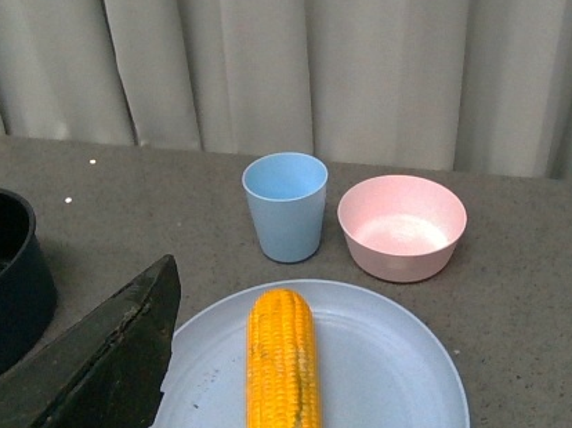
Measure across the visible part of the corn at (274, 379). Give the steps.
Actual span: about 4.7 cm
Endpoints: (246, 379), (318, 379)
Span in the image = 318 - 246 = 72 px
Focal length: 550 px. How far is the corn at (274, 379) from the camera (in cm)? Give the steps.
Depth = focal length * actual span / span in the image = 550 * 4.7 / 72 = 35.9 cm
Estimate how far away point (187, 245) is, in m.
0.541
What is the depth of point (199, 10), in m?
0.612
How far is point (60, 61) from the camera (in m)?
0.641
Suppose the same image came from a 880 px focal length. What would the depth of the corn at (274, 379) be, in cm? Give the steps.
Depth = focal length * actual span / span in the image = 880 * 4.7 / 72 = 57.4 cm
